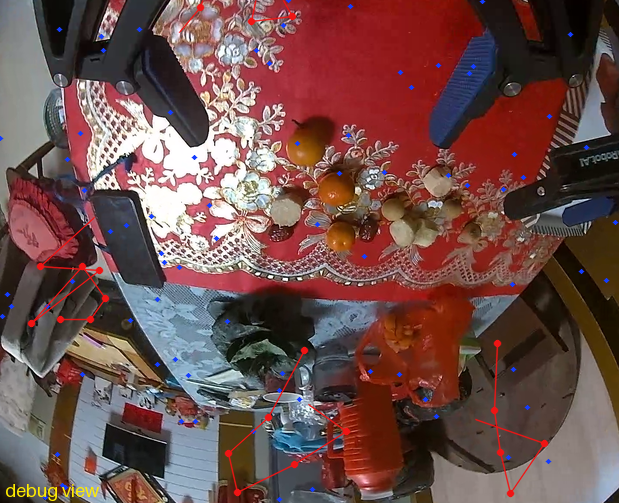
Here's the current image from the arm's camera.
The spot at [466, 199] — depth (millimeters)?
About 286 mm.
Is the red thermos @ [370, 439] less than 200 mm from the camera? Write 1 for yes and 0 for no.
0
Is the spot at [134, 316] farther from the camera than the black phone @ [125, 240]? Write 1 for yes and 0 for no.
1
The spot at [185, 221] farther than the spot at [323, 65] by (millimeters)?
Approximately 105 mm.
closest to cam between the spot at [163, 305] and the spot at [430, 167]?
The spot at [430, 167] is in front.
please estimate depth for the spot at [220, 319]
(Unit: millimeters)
It's roughly 385 mm from the lens.
